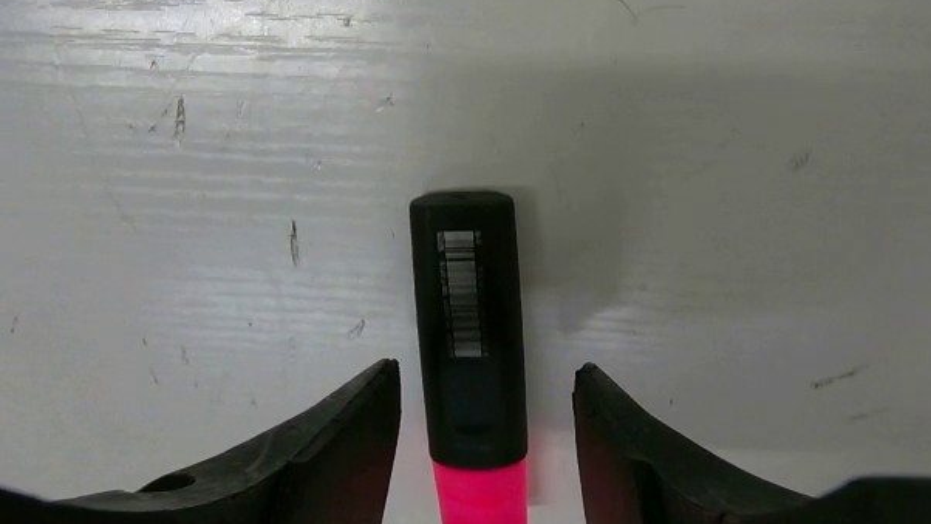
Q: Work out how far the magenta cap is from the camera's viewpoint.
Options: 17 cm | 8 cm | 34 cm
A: 17 cm
